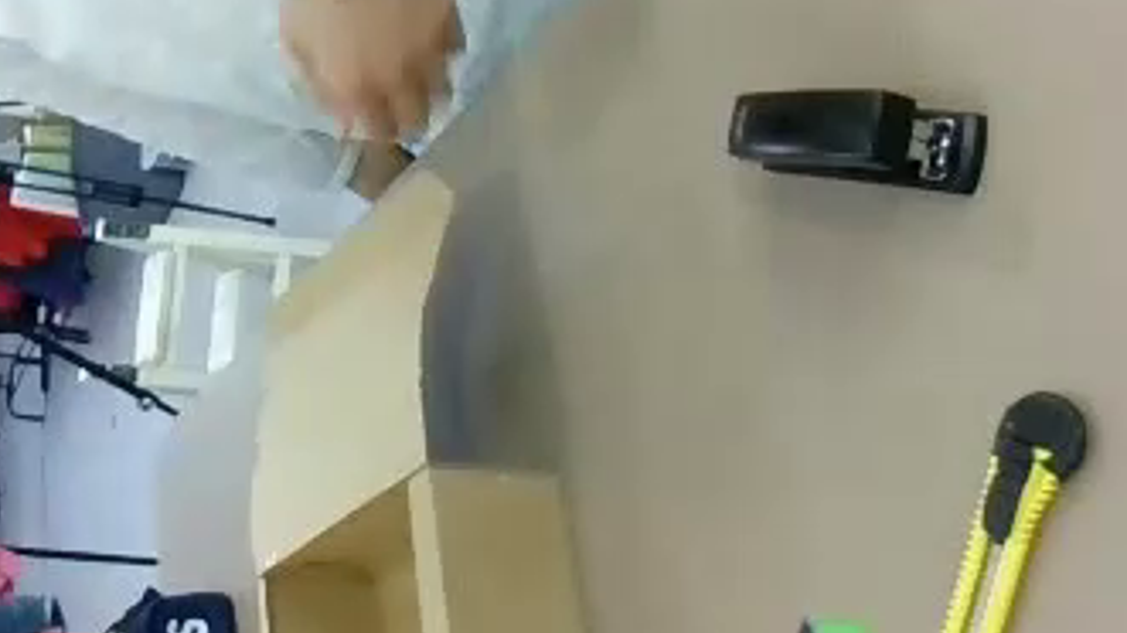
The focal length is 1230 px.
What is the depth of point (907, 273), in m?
0.480
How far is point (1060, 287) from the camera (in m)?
0.412
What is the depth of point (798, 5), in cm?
55.0
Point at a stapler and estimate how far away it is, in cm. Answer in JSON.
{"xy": [886, 141], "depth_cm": 45.5}
